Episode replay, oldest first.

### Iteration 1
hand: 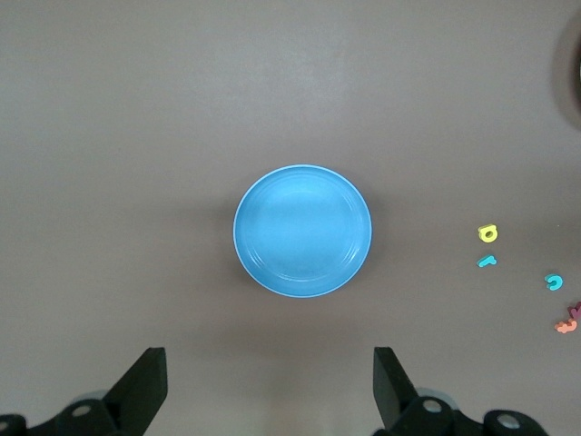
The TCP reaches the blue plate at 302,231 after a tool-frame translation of 0.024 m right, 0.017 m up and 0.362 m forward.

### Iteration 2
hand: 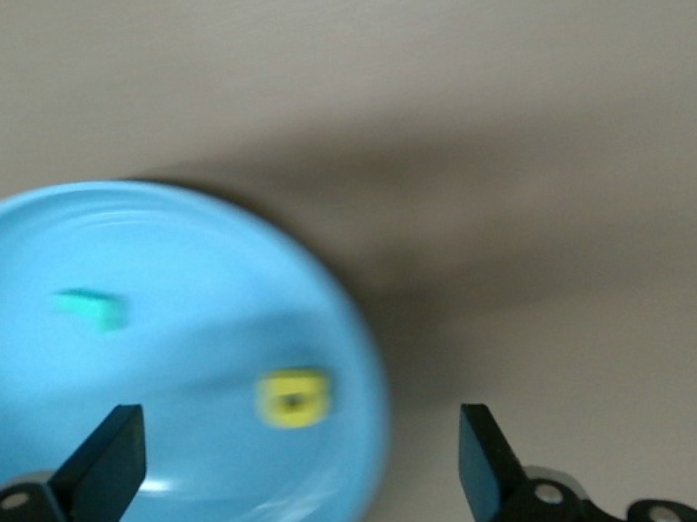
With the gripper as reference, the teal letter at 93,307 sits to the left.
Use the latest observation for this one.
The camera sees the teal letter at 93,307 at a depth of 0.223 m.
